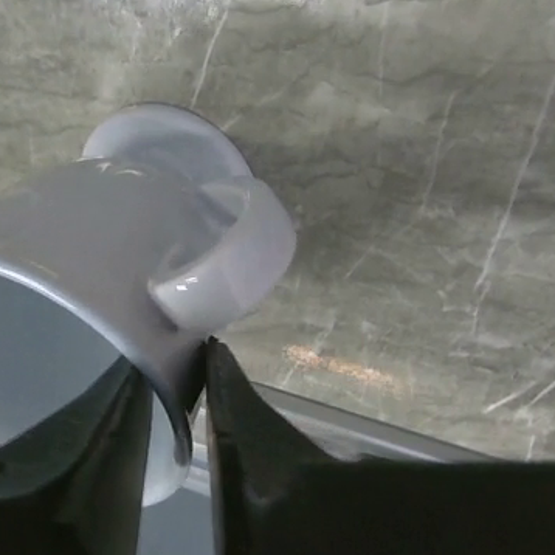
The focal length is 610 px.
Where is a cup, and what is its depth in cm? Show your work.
Location: (137, 247)
Edge pixels: (21, 188), (190, 448)
Apparent size = √((190 - 21)² + (448 - 188)²) = 310 px
True size ≈ 6.8 cm
Depth = focal length × true size / apparent size = 610 × 6.8 / 310 = 13.4 cm
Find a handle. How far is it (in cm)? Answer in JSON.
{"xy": [213, 290], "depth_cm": 12.1}
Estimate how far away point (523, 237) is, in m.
0.177
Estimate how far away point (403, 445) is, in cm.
25.1
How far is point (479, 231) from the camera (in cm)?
18.1
